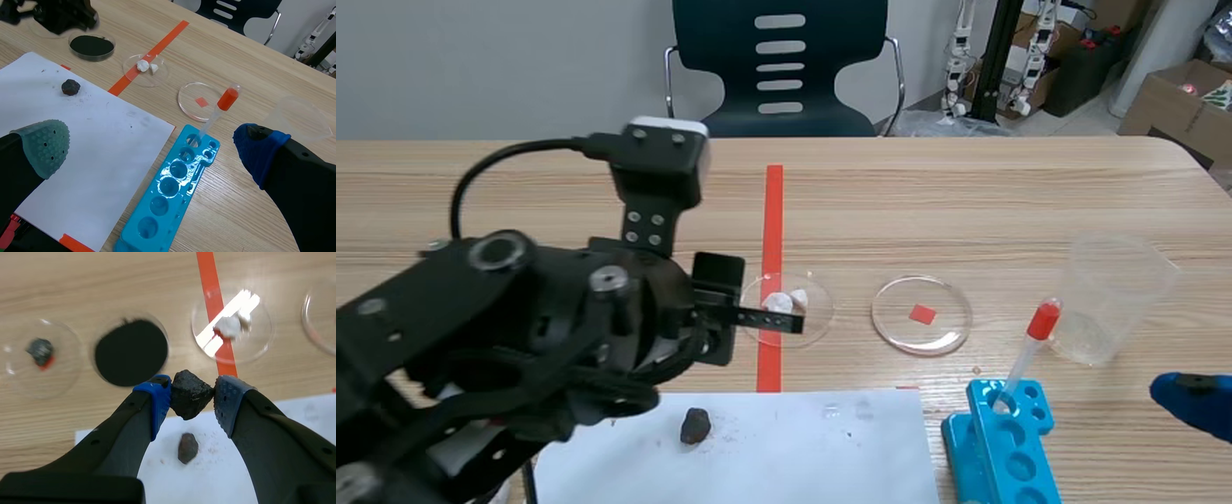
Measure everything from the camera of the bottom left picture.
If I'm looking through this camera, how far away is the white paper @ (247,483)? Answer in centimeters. 20.6 cm
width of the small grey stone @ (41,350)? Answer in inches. 1.0 in
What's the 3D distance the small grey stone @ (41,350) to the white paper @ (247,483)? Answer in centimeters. 25.4 cm
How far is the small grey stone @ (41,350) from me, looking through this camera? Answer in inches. 8.6 in
